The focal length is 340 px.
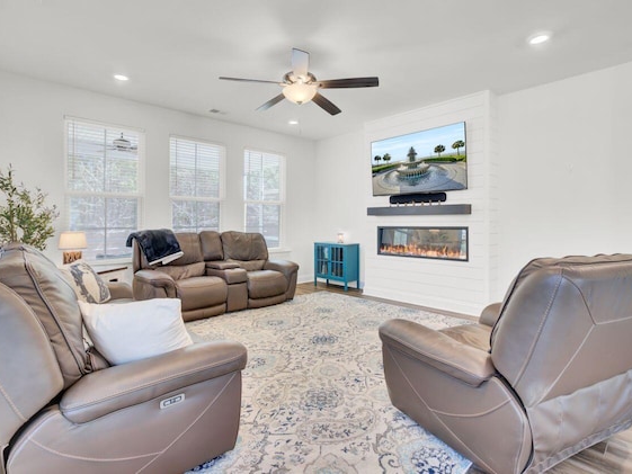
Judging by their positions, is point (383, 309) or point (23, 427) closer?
point (23, 427)

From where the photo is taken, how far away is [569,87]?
153 inches

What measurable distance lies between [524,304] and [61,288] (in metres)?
1.81

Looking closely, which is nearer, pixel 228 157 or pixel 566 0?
pixel 566 0

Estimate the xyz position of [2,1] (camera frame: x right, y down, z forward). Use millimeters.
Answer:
(-2334, -1753, 2511)

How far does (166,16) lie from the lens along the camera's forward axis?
270 centimetres

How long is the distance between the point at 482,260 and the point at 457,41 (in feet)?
8.45

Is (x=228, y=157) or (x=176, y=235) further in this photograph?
(x=228, y=157)

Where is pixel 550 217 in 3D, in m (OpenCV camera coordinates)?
(2.77, -0.23, 4.07)

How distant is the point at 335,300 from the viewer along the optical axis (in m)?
5.08

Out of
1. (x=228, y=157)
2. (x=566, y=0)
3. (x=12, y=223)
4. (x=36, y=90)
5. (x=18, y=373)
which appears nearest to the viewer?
(x=18, y=373)

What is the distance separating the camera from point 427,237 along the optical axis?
5001mm

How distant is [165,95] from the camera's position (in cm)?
440

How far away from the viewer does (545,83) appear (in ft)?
13.3

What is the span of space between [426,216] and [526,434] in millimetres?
3802

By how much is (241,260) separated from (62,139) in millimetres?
2698

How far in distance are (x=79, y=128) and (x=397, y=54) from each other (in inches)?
152

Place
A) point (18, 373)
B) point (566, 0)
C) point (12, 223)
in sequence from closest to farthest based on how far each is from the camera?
point (18, 373), point (566, 0), point (12, 223)

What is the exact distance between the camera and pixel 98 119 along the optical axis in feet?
14.2

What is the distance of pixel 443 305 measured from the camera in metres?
4.71

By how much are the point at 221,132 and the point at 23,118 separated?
2492 mm

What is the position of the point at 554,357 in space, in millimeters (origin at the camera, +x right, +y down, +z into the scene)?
(900, 455, 1297)

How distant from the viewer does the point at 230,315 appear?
4.23 m
